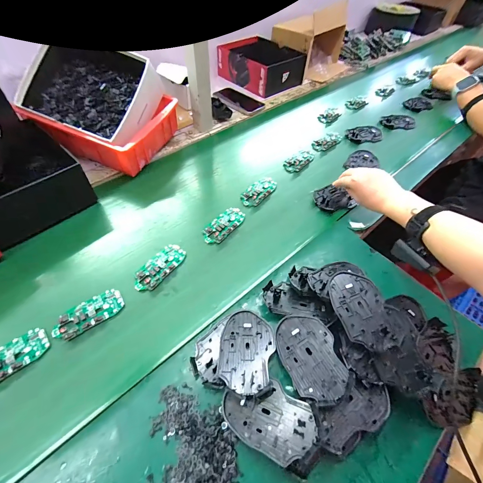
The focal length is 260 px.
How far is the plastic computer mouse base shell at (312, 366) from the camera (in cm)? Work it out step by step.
Opposite edges: (288, 315), (333, 404)
Physical size ≈ 13.5 cm
Size in the image = √((333 - 288)² + (404 - 315)²) = 100 px
Depth = focal length · physical size / size in the image = 260 · 13.5 / 100 = 35.1 cm
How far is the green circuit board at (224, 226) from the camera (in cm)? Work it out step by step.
Opposite edges: (205, 242), (240, 209)
Physical size ≈ 9.3 cm
Size in the image = √((240 - 205)² + (242 - 209)²) = 48 px
Depth = focal length · physical size / size in the image = 260 · 9.3 / 48 = 50.4 cm
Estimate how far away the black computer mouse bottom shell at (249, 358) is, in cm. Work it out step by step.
Opposite edges: (254, 312), (239, 395)
Physical size ≈ 11.6 cm
Size in the image = √((254 - 239)² + (395 - 312)²) = 84 px
Depth = focal length · physical size / size in the image = 260 · 11.6 / 84 = 35.9 cm
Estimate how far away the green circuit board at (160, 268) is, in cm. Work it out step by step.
Opposite edges: (135, 289), (180, 247)
Physical size ≈ 10.6 cm
Size in the image = √((180 - 135)² + (289 - 247)²) = 62 px
Depth = focal length · physical size / size in the image = 260 · 10.6 / 62 = 44.5 cm
